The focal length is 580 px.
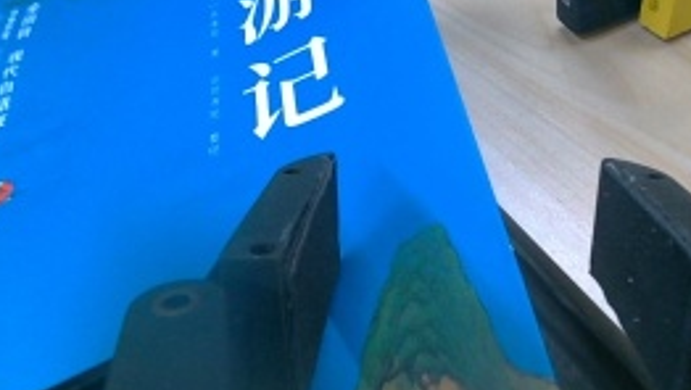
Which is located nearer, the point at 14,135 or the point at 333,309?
the point at 333,309

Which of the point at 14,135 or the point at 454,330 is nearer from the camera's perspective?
the point at 454,330

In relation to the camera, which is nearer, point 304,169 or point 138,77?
point 304,169

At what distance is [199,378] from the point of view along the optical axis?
0.06 meters

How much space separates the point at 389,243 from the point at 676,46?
0.542 ft

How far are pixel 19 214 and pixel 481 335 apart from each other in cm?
12.8

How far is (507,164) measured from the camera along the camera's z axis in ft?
0.63

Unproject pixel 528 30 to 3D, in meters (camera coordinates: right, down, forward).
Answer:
(0.075, -0.067, 0.224)

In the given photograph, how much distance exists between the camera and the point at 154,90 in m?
0.17

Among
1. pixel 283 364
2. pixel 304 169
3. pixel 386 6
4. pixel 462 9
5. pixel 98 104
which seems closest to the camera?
pixel 283 364

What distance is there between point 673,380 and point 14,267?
143 mm

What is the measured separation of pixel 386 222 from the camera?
97 millimetres

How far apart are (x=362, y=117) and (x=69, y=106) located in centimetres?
10.1

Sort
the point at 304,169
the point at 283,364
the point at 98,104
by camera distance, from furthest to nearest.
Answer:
the point at 98,104, the point at 304,169, the point at 283,364

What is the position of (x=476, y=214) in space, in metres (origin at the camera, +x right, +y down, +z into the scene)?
(0.021, 0.003, 0.091)

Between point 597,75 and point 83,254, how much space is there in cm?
17.4

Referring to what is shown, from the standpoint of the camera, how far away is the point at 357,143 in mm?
115

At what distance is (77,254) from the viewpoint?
14.3cm

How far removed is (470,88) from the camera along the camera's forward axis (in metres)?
0.22

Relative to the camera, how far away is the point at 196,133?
153 millimetres

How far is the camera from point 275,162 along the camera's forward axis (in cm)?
12.4

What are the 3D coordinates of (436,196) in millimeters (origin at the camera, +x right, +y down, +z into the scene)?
(16, 0, 96)

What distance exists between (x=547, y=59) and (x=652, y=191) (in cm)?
14.5
